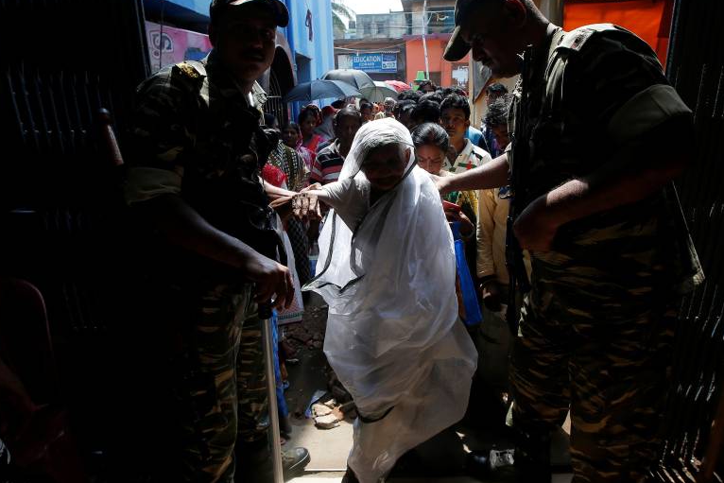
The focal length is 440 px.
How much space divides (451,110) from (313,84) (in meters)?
4.90

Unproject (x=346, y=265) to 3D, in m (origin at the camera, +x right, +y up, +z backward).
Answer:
(-0.08, -0.12, -2.20)

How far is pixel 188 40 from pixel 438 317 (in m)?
4.26

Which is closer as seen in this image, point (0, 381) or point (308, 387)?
point (0, 381)

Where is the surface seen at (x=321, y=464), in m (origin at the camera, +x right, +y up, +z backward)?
(-0.23, -1.27, -2.53)

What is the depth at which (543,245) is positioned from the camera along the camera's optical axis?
1450 mm

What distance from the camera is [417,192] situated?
6.97ft

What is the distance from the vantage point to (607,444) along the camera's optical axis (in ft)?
5.55

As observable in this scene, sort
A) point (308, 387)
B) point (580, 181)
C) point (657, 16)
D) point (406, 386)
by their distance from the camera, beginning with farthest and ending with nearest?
point (657, 16) > point (308, 387) > point (406, 386) > point (580, 181)

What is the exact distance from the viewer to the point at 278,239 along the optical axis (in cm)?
183

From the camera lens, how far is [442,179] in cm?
236

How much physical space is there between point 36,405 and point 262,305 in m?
1.13

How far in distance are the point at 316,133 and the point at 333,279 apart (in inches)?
213

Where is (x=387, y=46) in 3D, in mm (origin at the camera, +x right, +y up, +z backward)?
(1754, 13580, -30318)

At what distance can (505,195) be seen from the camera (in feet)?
7.34

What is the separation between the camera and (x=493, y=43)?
5.42ft

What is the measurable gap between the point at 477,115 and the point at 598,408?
8040 millimetres

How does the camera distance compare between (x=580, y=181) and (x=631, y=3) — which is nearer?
(x=580, y=181)

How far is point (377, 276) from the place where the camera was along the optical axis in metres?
2.08

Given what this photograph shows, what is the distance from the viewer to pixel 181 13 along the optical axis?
482 cm

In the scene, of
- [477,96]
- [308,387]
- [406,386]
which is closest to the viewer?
[406,386]

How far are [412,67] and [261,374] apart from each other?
29118 mm

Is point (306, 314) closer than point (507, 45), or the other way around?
point (507, 45)
